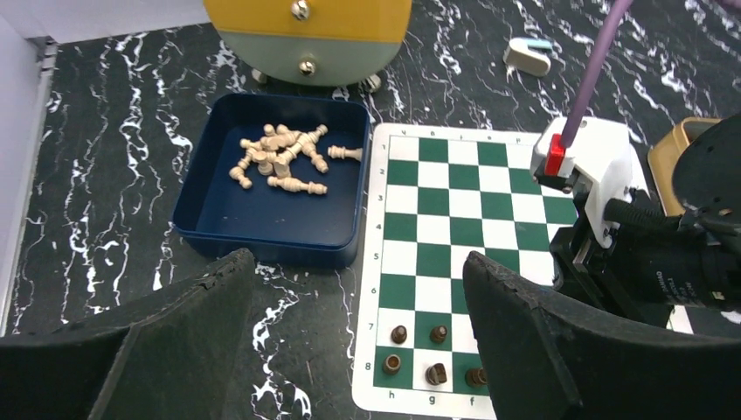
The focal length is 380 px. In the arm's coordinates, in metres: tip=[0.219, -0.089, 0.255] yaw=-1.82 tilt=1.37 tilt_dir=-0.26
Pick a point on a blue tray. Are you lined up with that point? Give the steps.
Blue tray: pixel (297, 227)
Going straight down, the gripper lands at: (356, 351)
Error right in the picture ≈ -0.067 m
Error up in the picture ≈ 0.130 m
Picture right, in the arm's axes = (cos(yaw), sin(yaw)) = (cos(-1.82), sin(-1.82)) = (-0.247, -0.969)
Picture up, in the arm's axes = (-sin(yaw), cos(yaw)) = (0.969, -0.247)
Move = error right × picture right + error up × picture up = -0.067 × (-0.247, -0.969) + 0.130 × (0.969, -0.247) = (0.143, 0.033) m
Goal = tip + move = (0.219, -0.089) + (0.143, 0.033) = (0.362, -0.056) m
Distance to move = √(0.143² + 0.033²) = 0.147 m
Lined up (within 0.02 m)? 0.147 ≥ 0.02, so no
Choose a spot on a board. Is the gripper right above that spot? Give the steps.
Board: pixel (459, 203)
Going straight down, the gripper lands at: (356, 351)
Error right in the picture ≈ 0.117 m
Error up in the picture ≈ 0.162 m
Picture right, in the arm's axes = (cos(yaw), sin(yaw)) = (cos(-1.82), sin(-1.82)) = (-0.247, -0.969)
Picture up, in the arm's axes = (-sin(yaw), cos(yaw)) = (0.969, -0.247)
Move = error right × picture right + error up × picture up = 0.117 × (-0.247, -0.969) + 0.162 × (0.969, -0.247) = (0.128, -0.153) m
Goal = tip + move = (0.219, -0.089) + (0.128, -0.153) = (0.347, -0.242) m
Distance to move = √(0.128² + (-0.153)²) = 0.199 m
Lined up (within 0.02 m)? 0.199 ≥ 0.02, so no
